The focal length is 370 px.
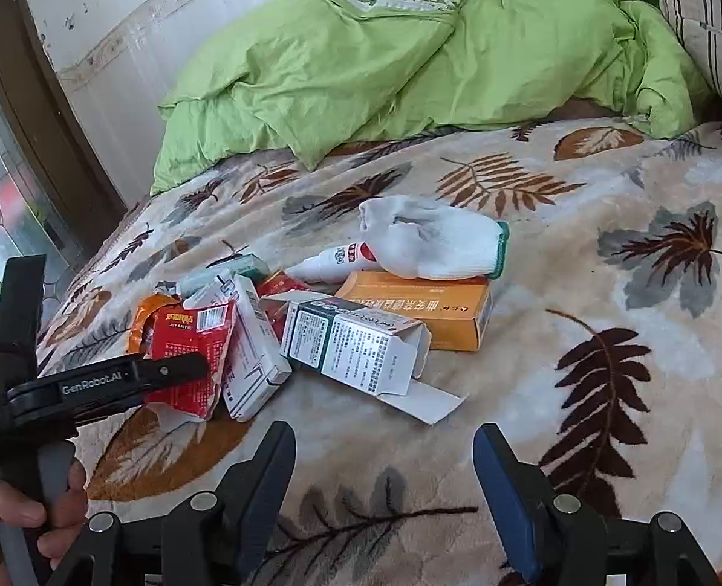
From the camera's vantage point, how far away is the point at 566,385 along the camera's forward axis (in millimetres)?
174

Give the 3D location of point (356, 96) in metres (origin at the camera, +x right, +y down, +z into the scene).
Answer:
(-0.011, -0.301, 0.510)

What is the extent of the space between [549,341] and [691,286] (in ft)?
0.421

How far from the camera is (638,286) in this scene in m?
0.207

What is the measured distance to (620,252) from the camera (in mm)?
236

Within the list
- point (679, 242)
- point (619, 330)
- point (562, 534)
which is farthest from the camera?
point (679, 242)

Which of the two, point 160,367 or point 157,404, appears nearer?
point 160,367

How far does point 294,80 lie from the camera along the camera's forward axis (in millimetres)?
518

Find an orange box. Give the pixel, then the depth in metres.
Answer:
[427, 301], 0.223 metres

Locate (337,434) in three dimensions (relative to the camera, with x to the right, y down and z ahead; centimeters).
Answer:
(-1.4, 7.9, 19.6)

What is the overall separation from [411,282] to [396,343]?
0.071 meters

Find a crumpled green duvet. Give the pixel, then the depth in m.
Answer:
[390,72], 0.495 m

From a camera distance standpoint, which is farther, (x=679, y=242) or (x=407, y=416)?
(x=679, y=242)

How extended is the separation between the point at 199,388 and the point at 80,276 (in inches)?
24.74

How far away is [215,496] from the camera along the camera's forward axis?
0.075m

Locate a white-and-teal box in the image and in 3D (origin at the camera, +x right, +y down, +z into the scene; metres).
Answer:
(354, 350), at (-0.003, 0.030, 0.196)

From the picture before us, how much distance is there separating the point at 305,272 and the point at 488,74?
435 mm

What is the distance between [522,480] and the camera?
8.0 centimetres

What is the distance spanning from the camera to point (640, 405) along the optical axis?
0.146 meters

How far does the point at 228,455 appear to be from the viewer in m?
0.205
